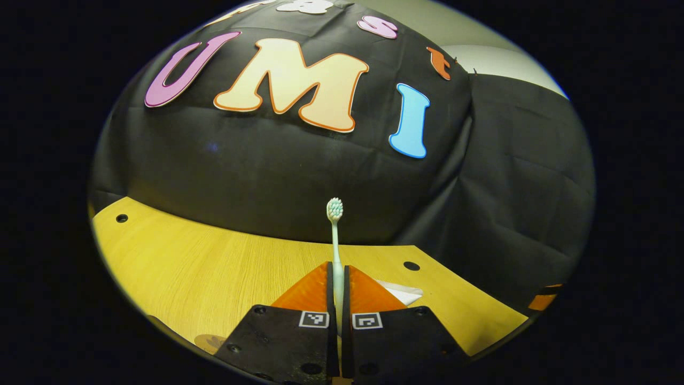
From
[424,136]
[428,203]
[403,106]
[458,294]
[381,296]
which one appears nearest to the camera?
[381,296]

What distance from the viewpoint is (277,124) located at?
332 mm

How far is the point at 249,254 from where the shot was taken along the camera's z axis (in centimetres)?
29.9

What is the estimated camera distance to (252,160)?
0.335 metres

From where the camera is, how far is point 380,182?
0.473 metres

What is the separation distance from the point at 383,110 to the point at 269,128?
31.6 cm

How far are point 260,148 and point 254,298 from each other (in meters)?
0.333

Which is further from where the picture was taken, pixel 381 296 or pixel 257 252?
pixel 257 252

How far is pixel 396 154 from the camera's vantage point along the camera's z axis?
475mm

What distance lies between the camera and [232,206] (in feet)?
1.137

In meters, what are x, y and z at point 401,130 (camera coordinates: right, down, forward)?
(0.182, -0.228, 0.461)

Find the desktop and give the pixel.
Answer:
(203, 267)

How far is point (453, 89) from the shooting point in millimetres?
518

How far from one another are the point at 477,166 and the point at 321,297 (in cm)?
83.2

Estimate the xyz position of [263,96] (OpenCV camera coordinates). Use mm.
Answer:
(-177, -258, 295)

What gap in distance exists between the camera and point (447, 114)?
0.531 metres

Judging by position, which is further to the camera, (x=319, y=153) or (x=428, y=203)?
(x=428, y=203)

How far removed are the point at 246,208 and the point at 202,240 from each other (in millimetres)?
142
